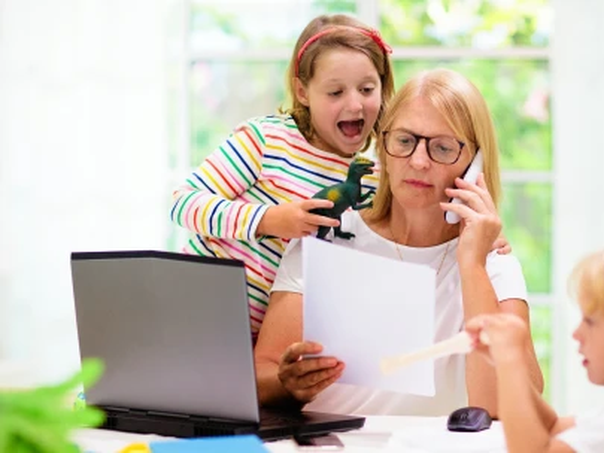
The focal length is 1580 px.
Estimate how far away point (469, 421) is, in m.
2.180
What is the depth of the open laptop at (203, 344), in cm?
209.9
